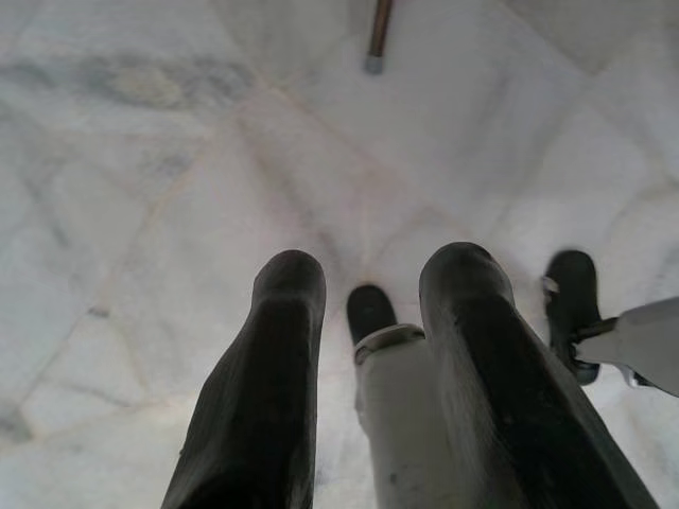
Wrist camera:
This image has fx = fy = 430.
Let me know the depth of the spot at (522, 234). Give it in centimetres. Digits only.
59.9

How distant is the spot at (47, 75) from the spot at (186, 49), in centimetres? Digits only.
20.6

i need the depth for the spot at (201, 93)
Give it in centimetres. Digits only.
59.7

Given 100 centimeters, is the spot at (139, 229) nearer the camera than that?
Yes.

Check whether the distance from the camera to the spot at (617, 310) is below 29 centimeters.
No.

